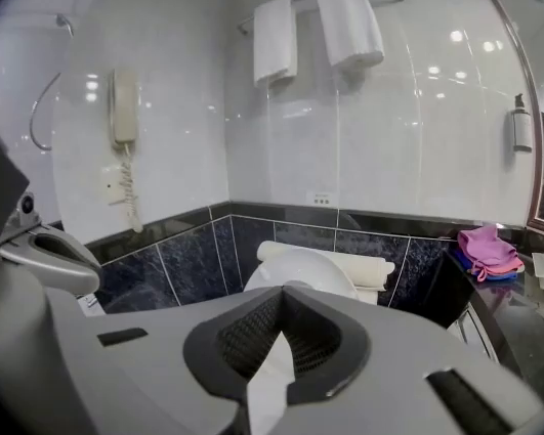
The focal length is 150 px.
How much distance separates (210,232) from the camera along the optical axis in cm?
61.1

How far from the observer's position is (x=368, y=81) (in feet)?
0.95

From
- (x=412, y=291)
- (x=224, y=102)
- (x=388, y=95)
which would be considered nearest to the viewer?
(x=388, y=95)

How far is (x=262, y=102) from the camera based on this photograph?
46.4 centimetres

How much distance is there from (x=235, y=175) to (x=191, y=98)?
335mm

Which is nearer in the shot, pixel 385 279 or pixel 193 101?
pixel 385 279

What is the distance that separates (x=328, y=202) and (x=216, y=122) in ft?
1.73

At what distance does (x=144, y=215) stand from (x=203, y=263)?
29.3 cm

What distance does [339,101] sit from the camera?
1.144 ft

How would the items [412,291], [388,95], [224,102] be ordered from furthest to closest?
[224,102] > [412,291] > [388,95]

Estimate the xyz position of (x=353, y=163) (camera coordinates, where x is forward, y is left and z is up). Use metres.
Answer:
(0.387, -0.231, 0.153)

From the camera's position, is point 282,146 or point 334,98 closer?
point 334,98

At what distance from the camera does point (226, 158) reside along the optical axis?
61.6cm

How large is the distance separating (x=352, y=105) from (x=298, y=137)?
0.614ft

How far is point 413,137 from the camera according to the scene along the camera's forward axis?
0.28 meters

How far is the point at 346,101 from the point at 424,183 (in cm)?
31.6

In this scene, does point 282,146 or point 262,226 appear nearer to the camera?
point 282,146

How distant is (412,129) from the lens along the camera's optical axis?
0.28m

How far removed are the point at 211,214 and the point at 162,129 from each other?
1.145 ft

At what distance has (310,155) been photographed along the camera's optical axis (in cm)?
44.2

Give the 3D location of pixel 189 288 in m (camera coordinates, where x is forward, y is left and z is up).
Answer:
(0.538, 0.318, -0.271)

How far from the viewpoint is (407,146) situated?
29.9cm

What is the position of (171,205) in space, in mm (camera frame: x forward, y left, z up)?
(458, 325, 36)
